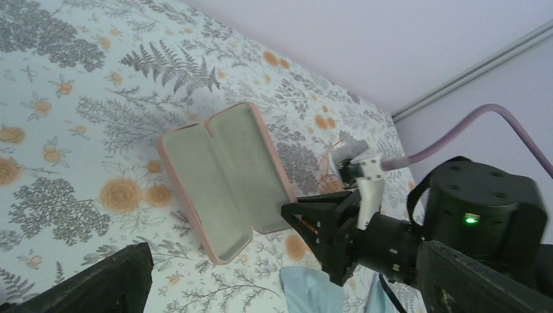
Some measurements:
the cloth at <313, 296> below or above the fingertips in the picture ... Below.
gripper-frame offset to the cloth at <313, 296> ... Right: 50 mm, down: 300 mm, forward: 224 mm.
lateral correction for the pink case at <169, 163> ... Left.
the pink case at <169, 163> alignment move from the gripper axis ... Left: 126 mm, down: 71 mm.
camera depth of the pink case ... 318 mm.
